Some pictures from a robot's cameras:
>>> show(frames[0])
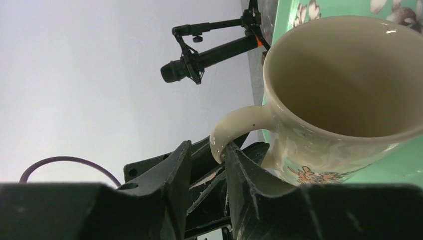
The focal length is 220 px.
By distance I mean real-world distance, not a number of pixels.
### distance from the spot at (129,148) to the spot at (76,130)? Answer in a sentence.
The distance from the spot at (129,148) to the spot at (76,130) is 7.5 inches.

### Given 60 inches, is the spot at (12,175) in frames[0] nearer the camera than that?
yes

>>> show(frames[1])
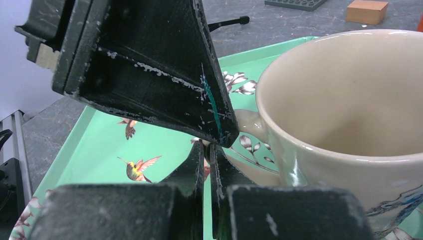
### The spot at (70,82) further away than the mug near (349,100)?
no

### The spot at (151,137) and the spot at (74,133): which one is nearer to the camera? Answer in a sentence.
Between the spot at (74,133) and the spot at (151,137), the nearer to the camera turns out to be the spot at (151,137).

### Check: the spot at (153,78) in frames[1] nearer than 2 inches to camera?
no

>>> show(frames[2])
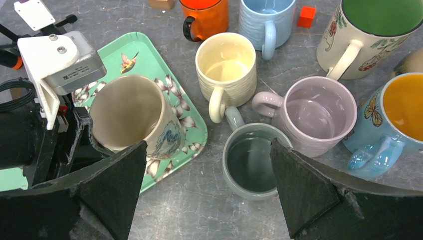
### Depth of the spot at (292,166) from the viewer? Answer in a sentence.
In this image, the depth of the spot at (292,166) is roughly 4.3 inches.

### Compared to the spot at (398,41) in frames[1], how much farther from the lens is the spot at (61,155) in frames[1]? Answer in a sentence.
Seen from the camera, the spot at (61,155) in frames[1] lies further off than the spot at (398,41) in frames[1] by about 9.0 inches.

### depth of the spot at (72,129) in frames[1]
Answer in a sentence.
The depth at the spot at (72,129) in frames[1] is 14.8 inches.

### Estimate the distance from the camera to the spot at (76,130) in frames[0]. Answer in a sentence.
The z-distance from the camera to the spot at (76,130) in frames[0] is 28.7 inches.

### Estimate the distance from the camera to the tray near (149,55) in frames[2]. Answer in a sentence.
Looking through the camera, the tray near (149,55) in frames[2] is about 17.4 inches away.

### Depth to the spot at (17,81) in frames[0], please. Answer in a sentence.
Along the camera's viewing axis, the spot at (17,81) in frames[0] is 27.8 inches out.

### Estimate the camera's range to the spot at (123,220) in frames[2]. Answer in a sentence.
The camera is separated from the spot at (123,220) in frames[2] by 4.3 inches.

